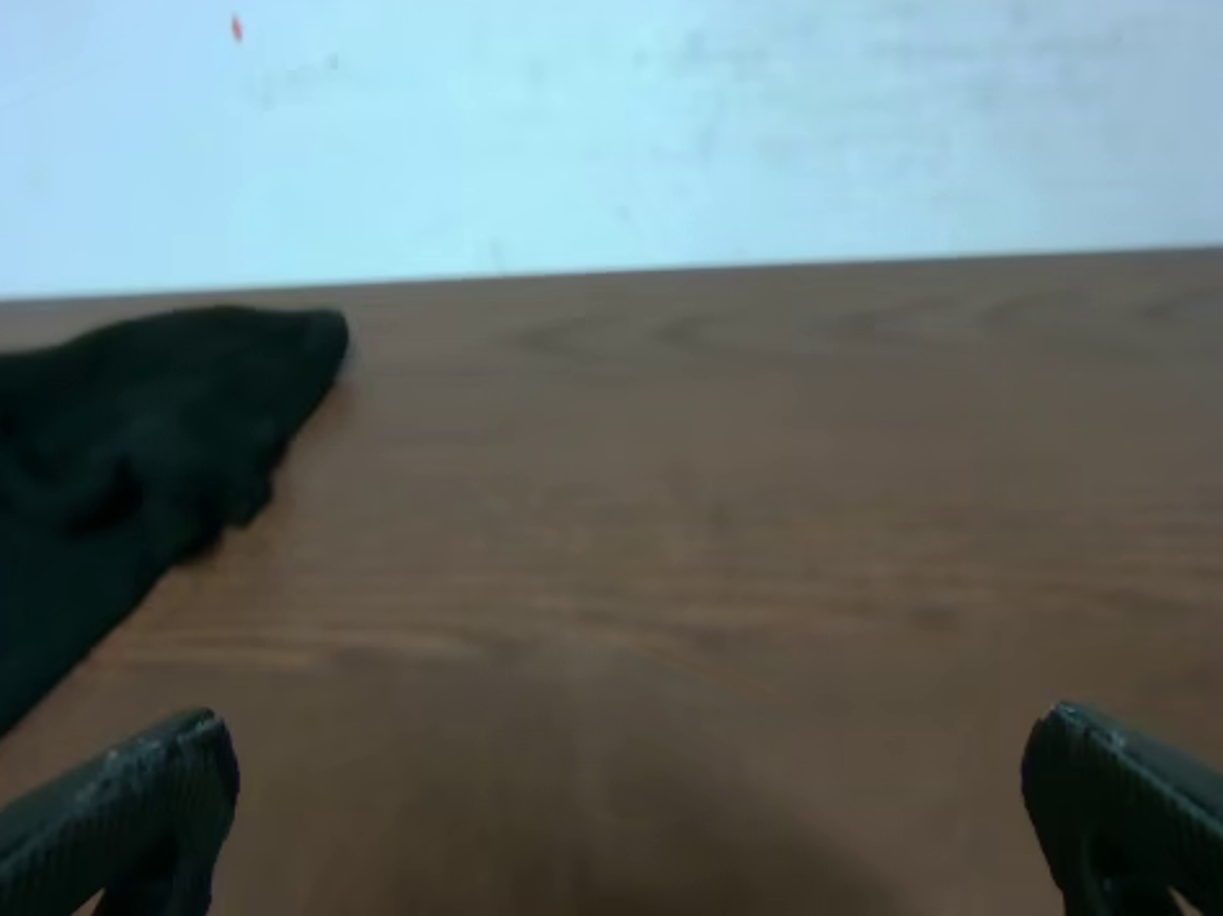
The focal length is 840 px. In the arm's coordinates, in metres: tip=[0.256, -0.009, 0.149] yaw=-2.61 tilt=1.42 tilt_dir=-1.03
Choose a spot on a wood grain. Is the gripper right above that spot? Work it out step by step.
Wood grain: at (715, 532)
Going straight down, the gripper lands: below the image
Error right in the image ≈ 0.035 m
Error up in the image ≈ 0.227 m
Image right, in the arm's axes = (cos(yaw), sin(yaw)) = (cos(-2.61), sin(-2.61)) = (-0.862, -0.507)
Image up, in the arm's axes = (-sin(yaw), cos(yaw)) = (0.507, -0.862)
Move = error right · image right + error up · image up = 0.035 · (-0.862, -0.507) + 0.227 · (0.507, -0.862) = (0.085, -0.213) m
New position = tip + move = (0.256, -0.009) + (0.085, -0.213) = (0.341, -0.222) m
Length of the move = √(0.085² + (-0.213)²) = 0.229 m
Lined up (within 0.02 m)? 0.229 ≥ 0.02, so no
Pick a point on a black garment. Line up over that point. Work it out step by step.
Black garment: at (39, 473)
Going straight down, the gripper lands: below the image
Error right in the image ≈ -0.260 m
Error up in the image ≈ 0.232 m
Image right, in the arm's axes = (cos(yaw), sin(yaw)) = (cos(-2.61), sin(-2.61)) = (-0.862, -0.507)
Image up, in the arm's axes = (-sin(yaw), cos(yaw)) = (0.507, -0.862)
Move = error right · image right + error up · image up = -0.260 · (-0.862, -0.507) + 0.232 · (0.507, -0.862) = (0.342, -0.068) m
New position = tip + move = (0.256, -0.009) + (0.342, -0.068) = (0.598, -0.077) m
Length of the move = √(0.342² + (-0.068)²) = 0.349 m
Lined up before the move (within 0.02 m)? 0.349 ≥ 0.02, so no
